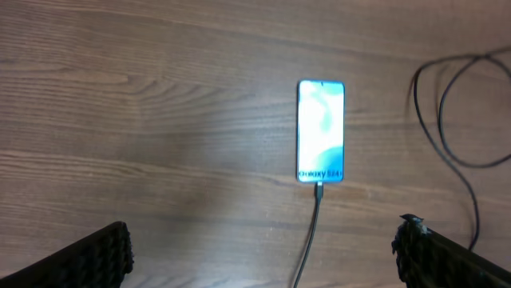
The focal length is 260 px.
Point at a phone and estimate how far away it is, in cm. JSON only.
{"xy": [320, 150], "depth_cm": 40.4}
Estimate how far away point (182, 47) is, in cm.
38.3
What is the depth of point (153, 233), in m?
0.375
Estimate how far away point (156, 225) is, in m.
0.376
